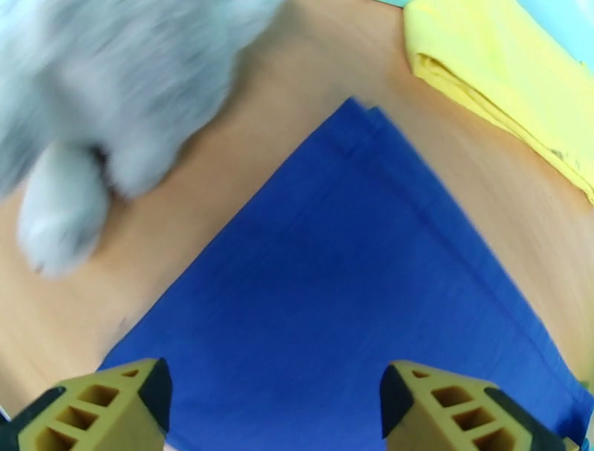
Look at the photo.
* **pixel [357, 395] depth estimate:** 16.2cm.
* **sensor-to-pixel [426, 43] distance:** 17.0cm.
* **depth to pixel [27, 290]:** 14.8cm.
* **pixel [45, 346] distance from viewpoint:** 14.5cm.
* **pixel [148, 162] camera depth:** 14.0cm.
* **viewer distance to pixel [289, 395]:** 15.8cm.
